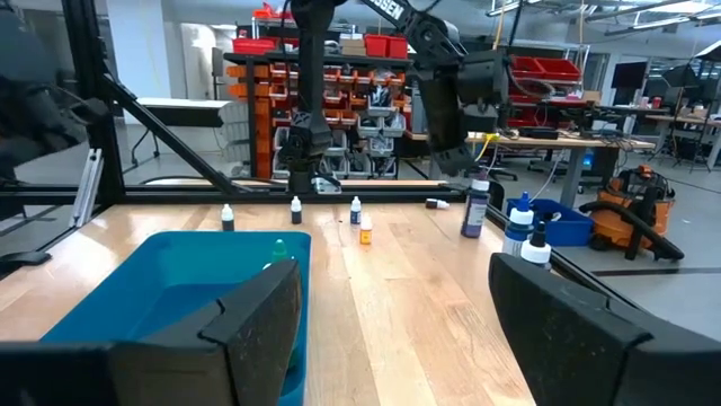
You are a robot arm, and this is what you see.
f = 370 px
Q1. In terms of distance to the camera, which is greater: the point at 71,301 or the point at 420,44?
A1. The point at 420,44 sits farther back.

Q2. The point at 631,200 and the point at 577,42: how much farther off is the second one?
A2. The point at 577,42 is 1865 millimetres farther back.

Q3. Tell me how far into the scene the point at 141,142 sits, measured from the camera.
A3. It's 3554 millimetres away.

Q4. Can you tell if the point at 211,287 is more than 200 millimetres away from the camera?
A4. Yep

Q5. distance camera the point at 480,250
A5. 582 millimetres from the camera.

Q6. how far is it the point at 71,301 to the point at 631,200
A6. Close to 3076 millimetres.

